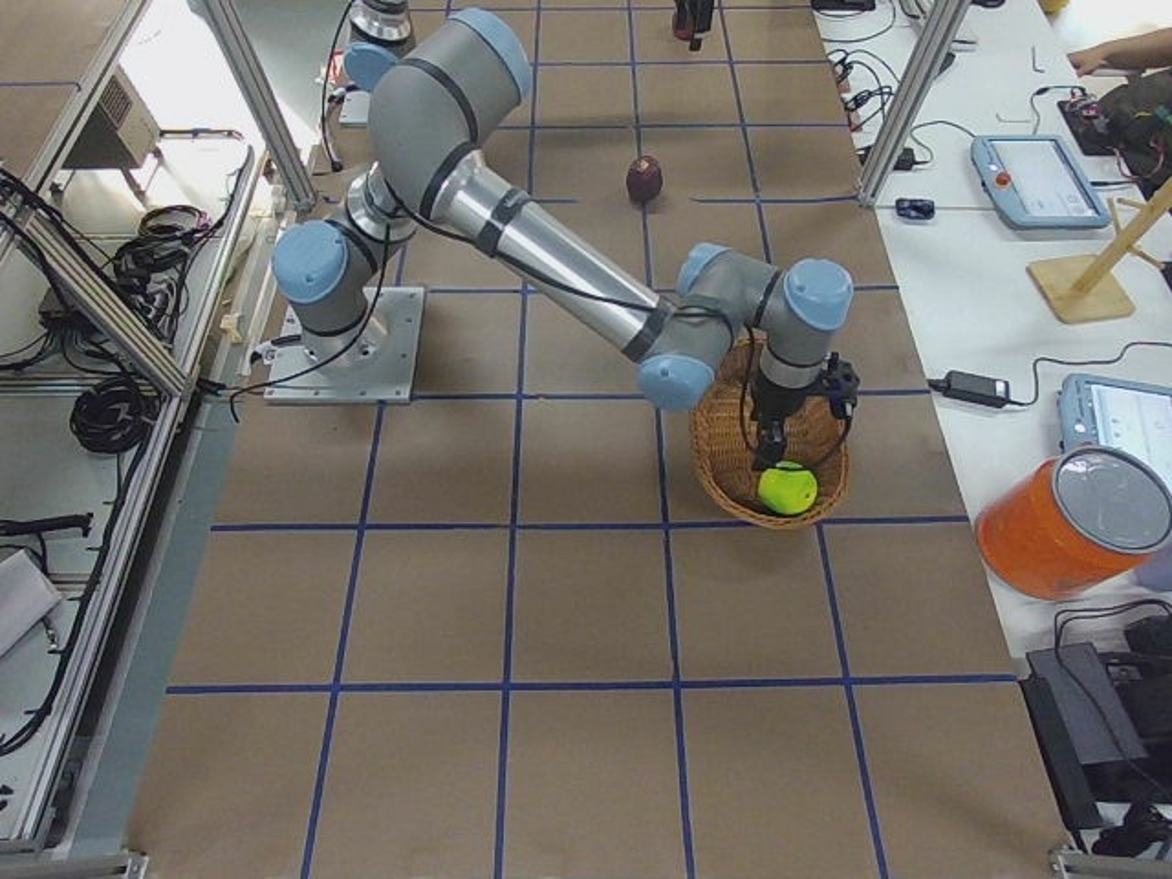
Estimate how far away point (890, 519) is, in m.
1.061
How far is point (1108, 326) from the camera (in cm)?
134.5
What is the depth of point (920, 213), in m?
1.496
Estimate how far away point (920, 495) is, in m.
1.083
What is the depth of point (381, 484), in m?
1.099
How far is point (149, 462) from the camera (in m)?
1.871
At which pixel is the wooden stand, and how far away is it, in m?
(1079, 290), 1.366 m
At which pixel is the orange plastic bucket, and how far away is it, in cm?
(1075, 520), 91.9 cm
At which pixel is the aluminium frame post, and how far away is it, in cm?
(940, 37), 109.9 cm
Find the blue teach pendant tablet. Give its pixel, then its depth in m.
(1033, 184), 1.516 m
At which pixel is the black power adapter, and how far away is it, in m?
(964, 387), 1.253 m
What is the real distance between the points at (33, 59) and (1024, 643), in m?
2.417
